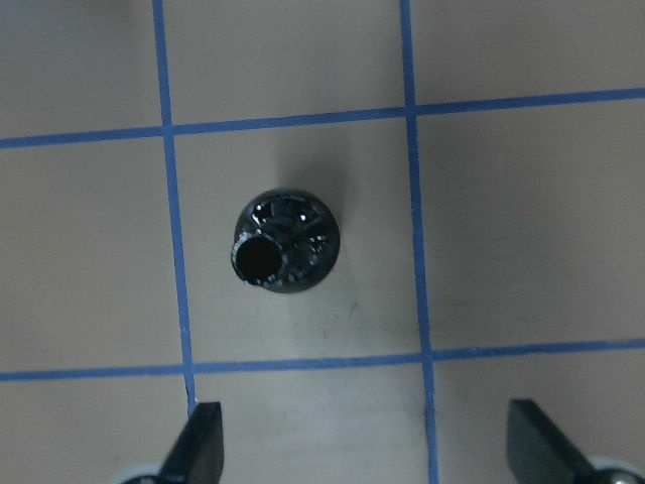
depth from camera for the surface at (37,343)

The surface at (37,343) appears at a camera distance of 48.3 centimeters.

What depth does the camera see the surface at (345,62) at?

The range from the camera to the surface at (345,62) is 45.2 centimeters.

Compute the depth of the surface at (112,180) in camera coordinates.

By my estimate, the surface at (112,180) is 46.9 centimeters from the camera.

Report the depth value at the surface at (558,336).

Measured from the camera, the surface at (558,336) is 45.9 centimeters away.

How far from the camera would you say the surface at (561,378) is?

From where the picture was taken, the surface at (561,378) is about 46.2 centimeters away.

